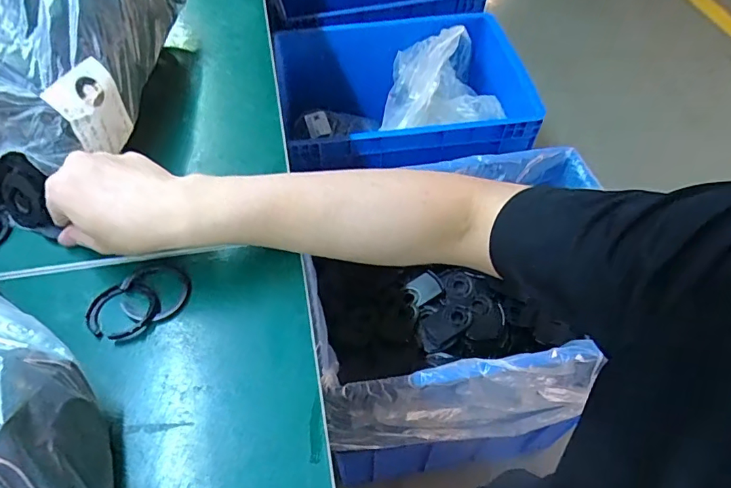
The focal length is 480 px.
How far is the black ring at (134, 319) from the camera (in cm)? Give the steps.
Opposite edges: (91, 333), (155, 293)
Physical size ~ 5.7 cm
Size in pixels = sqrt((155 - 91)**2 + (333 - 293)**2) = 75 px
Depth = focal length * physical size / size in pixels = 480 * 5.7 / 75 = 36.5 cm
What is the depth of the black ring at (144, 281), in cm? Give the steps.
Opposite edges: (145, 315), (190, 278)
Physical size ~ 4.5 cm
Size in pixels = sqrt((190 - 145)**2 + (315 - 278)**2) = 58 px
Depth = focal length * physical size / size in pixels = 480 * 4.5 / 58 = 37.2 cm
